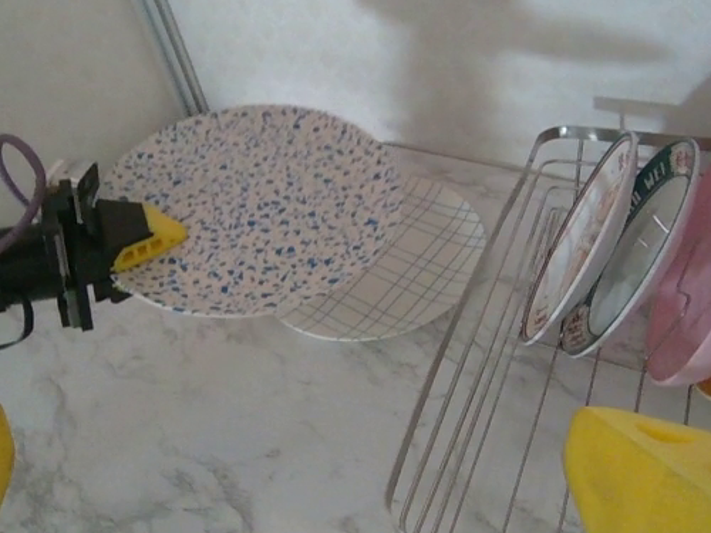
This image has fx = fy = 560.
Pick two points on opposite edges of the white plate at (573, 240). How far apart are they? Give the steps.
Actual size ≈ 15.8 cm
Opposite edges: (537, 339), (636, 139)
Size in the image = √((636 - 537)² + (339 - 139)²) = 223 px
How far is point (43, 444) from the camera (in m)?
0.540
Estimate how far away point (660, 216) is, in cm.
38.5
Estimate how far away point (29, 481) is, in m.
0.513
